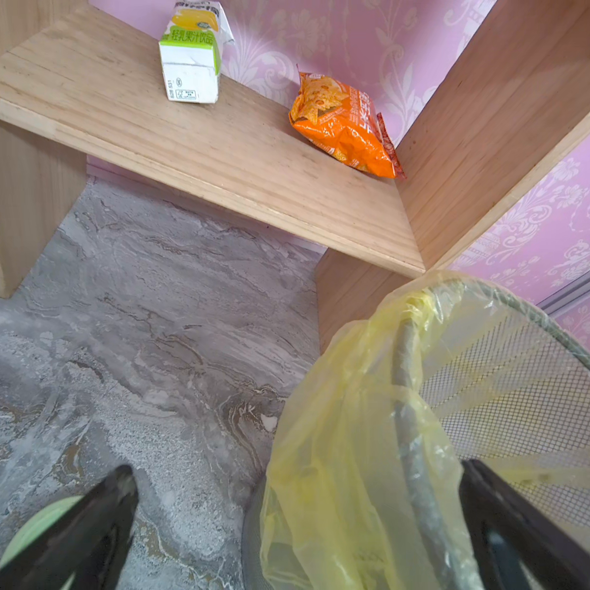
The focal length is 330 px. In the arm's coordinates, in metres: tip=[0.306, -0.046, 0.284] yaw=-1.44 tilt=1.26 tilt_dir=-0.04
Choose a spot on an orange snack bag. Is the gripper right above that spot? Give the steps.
Orange snack bag: at (335, 117)
Spot straight below the gripper: (151, 570)
Error right in the image ≈ 0.049 m
Error up in the image ≈ 0.326 m
Image right, in the arm's axes = (cos(yaw), sin(yaw)) = (cos(-1.44), sin(-1.44)) = (0.130, -0.991)
Image up, in the arm's axes = (-sin(yaw), cos(yaw)) = (0.991, 0.130)
Move = error right * image right + error up * image up = 0.049 * (0.130, -0.991) + 0.326 * (0.991, 0.130) = (0.329, -0.006) m
Goal = tip + move = (0.306, -0.046) + (0.329, -0.006) = (0.635, -0.052) m
Length of the move = sqrt(0.329^2 + (-0.006)^2) = 0.329 m
Lined up (within 0.02 m)? 0.329 >= 0.02, so no
